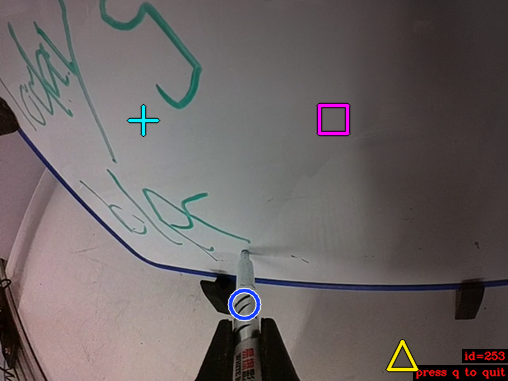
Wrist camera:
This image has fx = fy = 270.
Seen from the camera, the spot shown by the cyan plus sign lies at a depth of 9.4 centimeters.
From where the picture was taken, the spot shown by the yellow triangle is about 12.6 centimeters away.
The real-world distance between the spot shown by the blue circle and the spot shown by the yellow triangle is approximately 11.0 centimeters.
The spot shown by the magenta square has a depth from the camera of 7.3 centimeters.
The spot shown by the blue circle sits 10.5 centimeters from the camera.
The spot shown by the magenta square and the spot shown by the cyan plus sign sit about 6.6 centimeters from each other.
